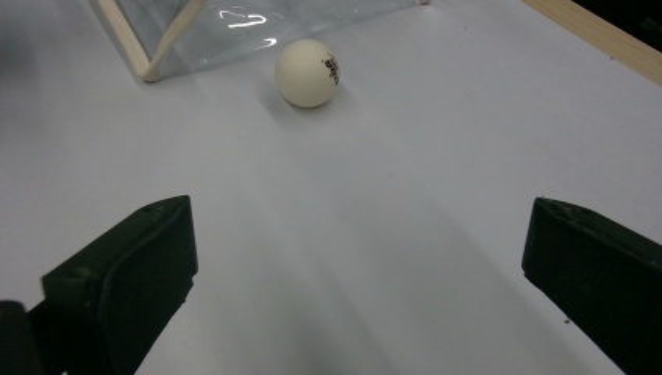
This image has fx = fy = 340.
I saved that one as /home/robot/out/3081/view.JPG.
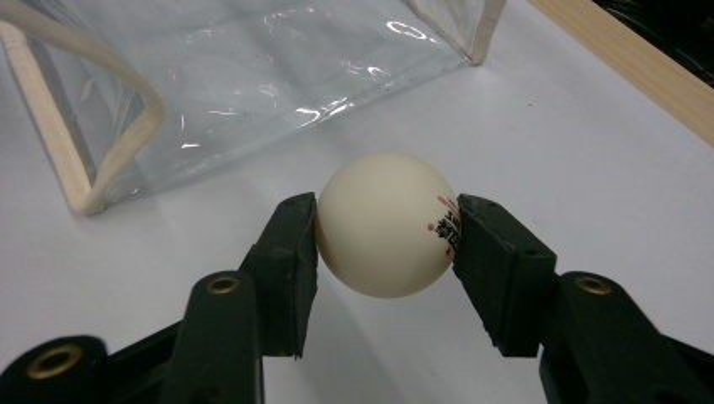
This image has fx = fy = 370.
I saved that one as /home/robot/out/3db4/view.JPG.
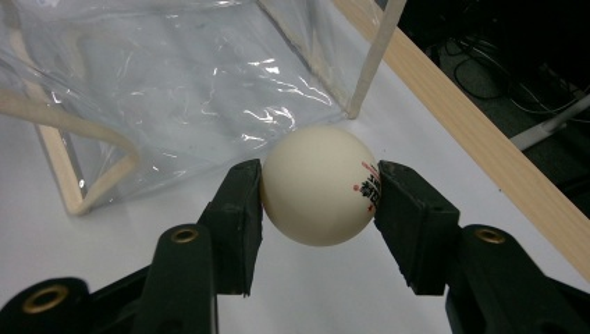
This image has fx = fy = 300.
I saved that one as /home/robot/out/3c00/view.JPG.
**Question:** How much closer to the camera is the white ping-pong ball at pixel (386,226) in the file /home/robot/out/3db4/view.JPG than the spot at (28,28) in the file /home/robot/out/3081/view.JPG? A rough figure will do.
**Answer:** 17 centimetres

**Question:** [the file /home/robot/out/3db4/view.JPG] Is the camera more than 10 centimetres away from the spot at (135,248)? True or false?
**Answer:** true

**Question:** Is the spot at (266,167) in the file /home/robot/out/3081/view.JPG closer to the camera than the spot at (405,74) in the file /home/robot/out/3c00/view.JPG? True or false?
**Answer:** true

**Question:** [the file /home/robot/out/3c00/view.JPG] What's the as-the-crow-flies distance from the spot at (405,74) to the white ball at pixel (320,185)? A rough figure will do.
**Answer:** 35 centimetres

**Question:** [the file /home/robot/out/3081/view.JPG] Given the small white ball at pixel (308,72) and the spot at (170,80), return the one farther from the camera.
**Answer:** the spot at (170,80)

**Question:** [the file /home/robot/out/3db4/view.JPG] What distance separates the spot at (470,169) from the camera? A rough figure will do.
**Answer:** 20 centimetres

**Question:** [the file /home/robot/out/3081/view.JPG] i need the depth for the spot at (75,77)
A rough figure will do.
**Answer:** 22 centimetres

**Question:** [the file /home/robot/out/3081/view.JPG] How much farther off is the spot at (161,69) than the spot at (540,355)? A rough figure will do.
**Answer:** 8 centimetres

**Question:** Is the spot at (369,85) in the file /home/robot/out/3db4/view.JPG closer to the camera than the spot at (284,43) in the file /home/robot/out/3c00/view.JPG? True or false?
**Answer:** true

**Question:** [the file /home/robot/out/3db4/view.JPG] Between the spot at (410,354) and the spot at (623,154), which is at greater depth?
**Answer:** the spot at (623,154)

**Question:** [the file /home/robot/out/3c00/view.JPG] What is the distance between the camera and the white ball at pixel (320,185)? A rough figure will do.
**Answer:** 8 centimetres

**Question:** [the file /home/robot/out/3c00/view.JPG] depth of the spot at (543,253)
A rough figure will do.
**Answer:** 26 centimetres

